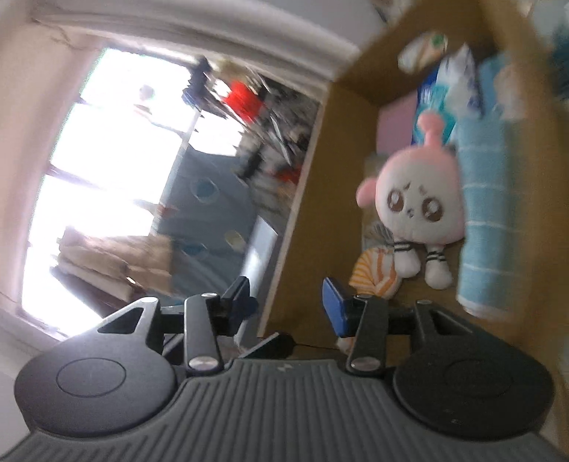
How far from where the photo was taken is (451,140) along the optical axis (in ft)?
0.627

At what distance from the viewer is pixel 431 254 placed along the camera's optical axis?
21.1 cm

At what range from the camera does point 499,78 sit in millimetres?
169

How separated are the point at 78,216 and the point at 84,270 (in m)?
0.930

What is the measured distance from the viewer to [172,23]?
1.081m

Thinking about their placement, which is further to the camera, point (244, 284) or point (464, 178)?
point (464, 178)

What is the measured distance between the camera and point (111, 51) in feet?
6.754

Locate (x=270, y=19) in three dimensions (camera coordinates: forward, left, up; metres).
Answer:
(1.073, 0.071, 1.039)

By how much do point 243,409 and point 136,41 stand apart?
70.87 inches

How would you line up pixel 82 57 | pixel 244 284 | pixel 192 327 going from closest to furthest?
pixel 192 327 → pixel 244 284 → pixel 82 57

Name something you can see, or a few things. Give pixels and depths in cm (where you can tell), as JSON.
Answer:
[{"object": "orange striped towel", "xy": [377, 272], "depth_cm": 27.1}, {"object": "rolled blue towel", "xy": [482, 230]}]

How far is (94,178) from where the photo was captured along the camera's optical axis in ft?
6.904

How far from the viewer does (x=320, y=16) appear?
1071mm

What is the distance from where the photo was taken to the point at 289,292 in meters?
0.319

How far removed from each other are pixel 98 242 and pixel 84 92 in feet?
5.560

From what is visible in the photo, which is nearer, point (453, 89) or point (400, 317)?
point (400, 317)

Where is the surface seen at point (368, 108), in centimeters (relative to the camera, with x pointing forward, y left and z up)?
(36.3, -12.3, 17.8)

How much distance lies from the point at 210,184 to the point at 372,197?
6.997ft
